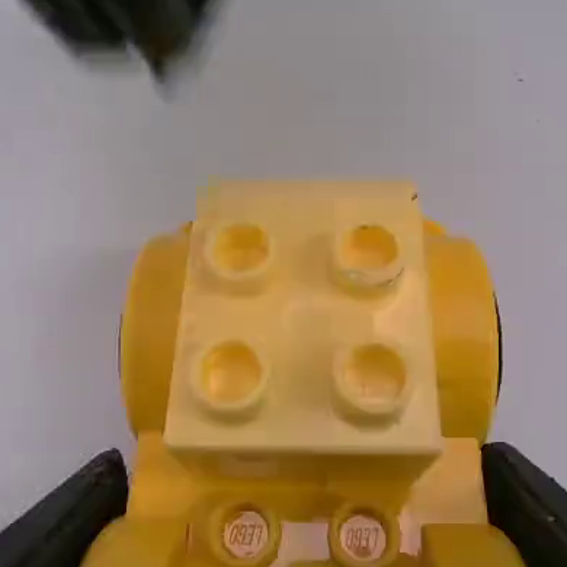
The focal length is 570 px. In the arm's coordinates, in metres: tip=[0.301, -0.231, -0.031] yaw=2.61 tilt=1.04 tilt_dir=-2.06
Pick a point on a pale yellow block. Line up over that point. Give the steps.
Pale yellow block: at (304, 406)
Spot straight below the gripper: (304, 478)
Error right in the image ≈ 0.002 m
Error up in the image ≈ 0.002 m
Image right, in the arm's axes = (cos(yaw), sin(yaw)) = (cos(2.61), sin(2.61)) = (-0.862, 0.507)
Image up, in the arm's axes = (-sin(yaw), cos(yaw)) = (-0.507, -0.862)
Move = error right × image right + error up × image up = 0.002 × (-0.862, 0.507) + 0.002 × (-0.507, -0.862) = (-0.003, -0.001) m
Goal = tip + move = (0.301, -0.231) + (-0.003, -0.001) = (0.298, -0.232) m
Length of the move = √((-0.003)² + (-0.001)²) = 0.003 m
Lined up to begin with (within 0.02 m)? 0.003 < 0.02, so yes
